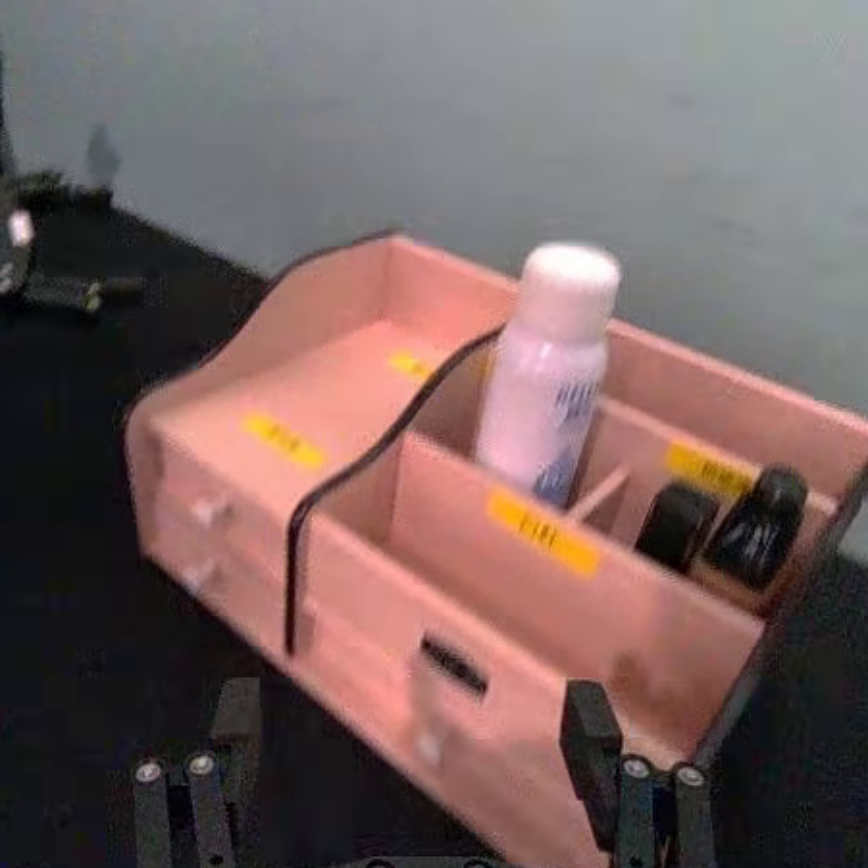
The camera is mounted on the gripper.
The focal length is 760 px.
how wide the round white cap at pixel (x=568, y=283) is?
around 3.3 centimetres

Depth to the round white cap at pixel (x=568, y=283), please.
around 26.8 centimetres

